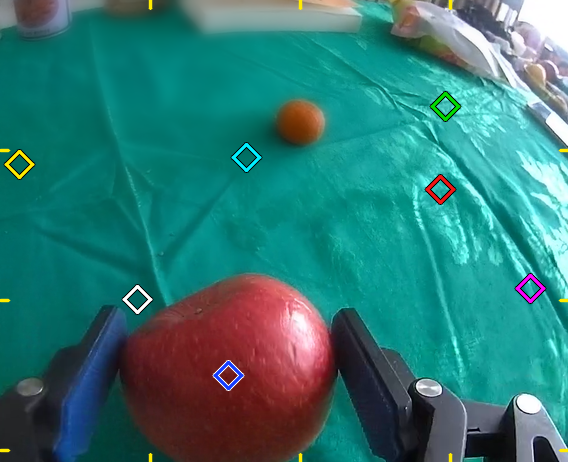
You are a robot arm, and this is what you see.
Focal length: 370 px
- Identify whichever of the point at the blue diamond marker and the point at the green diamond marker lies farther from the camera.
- the point at the green diamond marker
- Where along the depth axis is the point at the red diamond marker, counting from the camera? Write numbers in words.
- twenty-five centimetres
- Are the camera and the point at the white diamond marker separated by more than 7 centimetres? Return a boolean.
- true
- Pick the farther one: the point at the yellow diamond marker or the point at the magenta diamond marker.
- the point at the magenta diamond marker
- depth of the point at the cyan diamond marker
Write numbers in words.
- twenty-three centimetres
